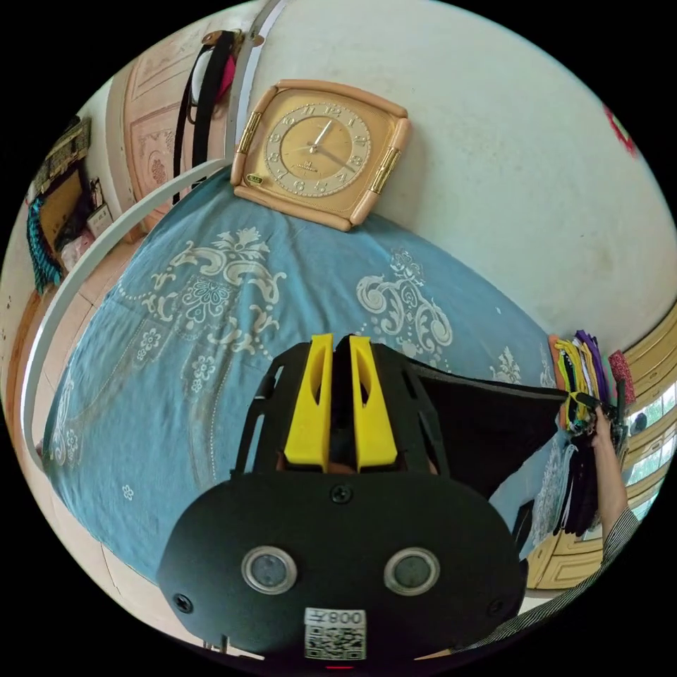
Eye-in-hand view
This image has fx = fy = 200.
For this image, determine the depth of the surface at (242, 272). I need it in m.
0.394

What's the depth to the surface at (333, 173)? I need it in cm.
46.3

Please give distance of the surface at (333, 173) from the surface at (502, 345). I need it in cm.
81.2

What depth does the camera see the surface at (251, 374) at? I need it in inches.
12.6

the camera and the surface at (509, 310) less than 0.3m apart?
no

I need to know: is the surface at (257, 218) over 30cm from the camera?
yes

